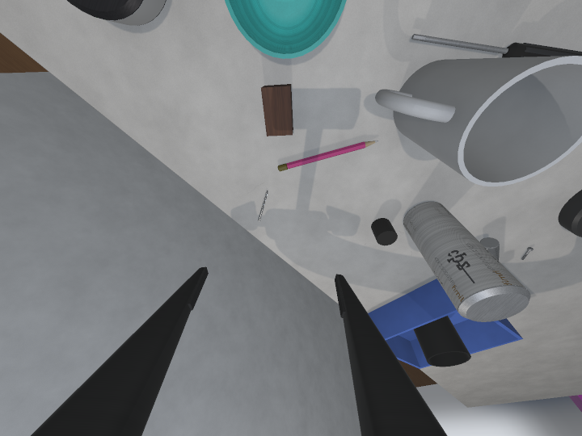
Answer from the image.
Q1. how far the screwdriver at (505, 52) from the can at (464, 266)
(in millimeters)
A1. about 184mm

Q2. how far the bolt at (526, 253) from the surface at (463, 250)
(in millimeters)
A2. about 223mm

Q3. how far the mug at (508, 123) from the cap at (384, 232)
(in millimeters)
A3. about 149mm

